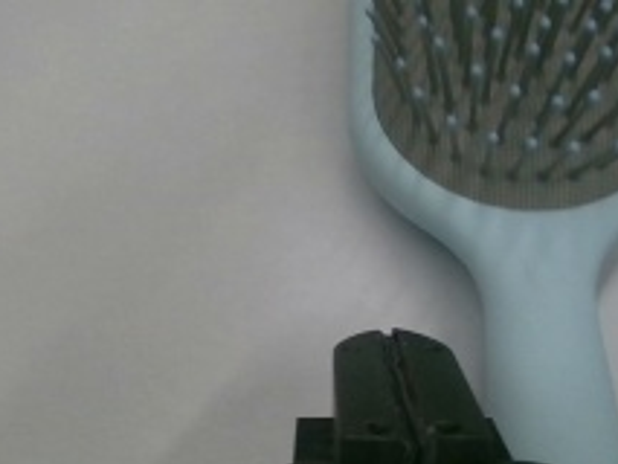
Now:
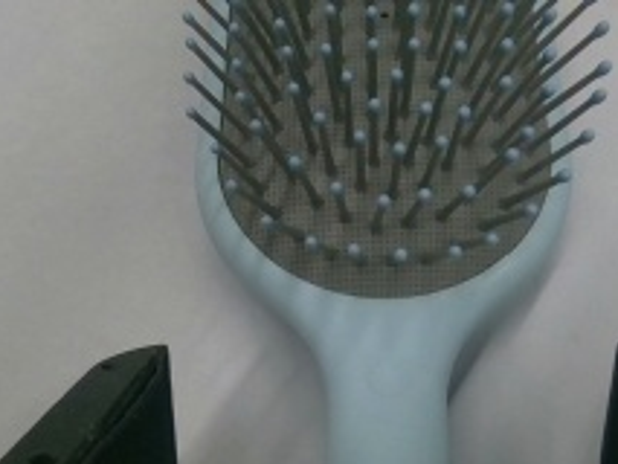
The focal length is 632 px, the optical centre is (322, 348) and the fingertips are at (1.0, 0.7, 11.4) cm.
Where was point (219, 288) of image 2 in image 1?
[361, 221]
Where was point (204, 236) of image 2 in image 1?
[352, 169]
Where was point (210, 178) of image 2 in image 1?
[368, 112]
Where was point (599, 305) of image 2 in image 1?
out of view
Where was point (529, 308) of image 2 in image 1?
out of view
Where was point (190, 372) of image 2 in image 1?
[337, 294]
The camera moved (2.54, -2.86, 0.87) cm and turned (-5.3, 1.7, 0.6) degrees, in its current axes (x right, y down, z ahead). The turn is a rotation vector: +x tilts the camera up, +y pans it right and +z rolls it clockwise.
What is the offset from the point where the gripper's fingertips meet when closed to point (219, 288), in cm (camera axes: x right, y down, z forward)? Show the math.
Same point in image 1: (361, 221)
Lens distortion: small
With the camera's turn undone = (361, 221) rotated by (5.3, -1.7, -0.6) degrees = (341, 159)
Disparity in y = 159 - 288 = -129 px
Pixels from centre = 159 - 348 = -189 px
Depth = (focal length * move down - pixels from centre * move ahead) / disparity = (632 * (-2.86) - (-189) * 0.87) / (-129) = (-1807.52 - (-164.43)) / (-129) = -1643.09 / (-129) = 12.7 cm
Right of the camera = (x - centre x) * depth / focal length = (219 - 322) * 12.7 / 632 = -2.1 cm
Down from the camera = (y - centre y) * depth / focal length = (288 - 348) * 12.7 / 632 = -1.2 cm
Offset = (right, down, depth) - fingertips = (-2.1, -1.2, 12.7) - (1.0, 0.7, 11.4) = (-3.1, -1.9, 1.3) cm
Between the fingers? no
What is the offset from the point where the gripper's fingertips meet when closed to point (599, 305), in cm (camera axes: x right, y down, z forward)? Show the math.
Same point in image 1: out of view, so can't triangulate
Estimated depth ~ 12.7 cm
Right of the camera = (x - centre x) * depth / focal length = (599 - 322) * 12.7 / 632 = 5.6 cm
Down from the camera = (y - centre y) * depth / focal length = (305 - 348) * 12.7 / 632 = -0.9 cm
Offset = (right, down, depth) - fingertips = (5.6, -0.9, 12.7) - (1.0, 0.7, 11.4) = (4.6, -1.6, 1.3) cm
Between the fingers? no
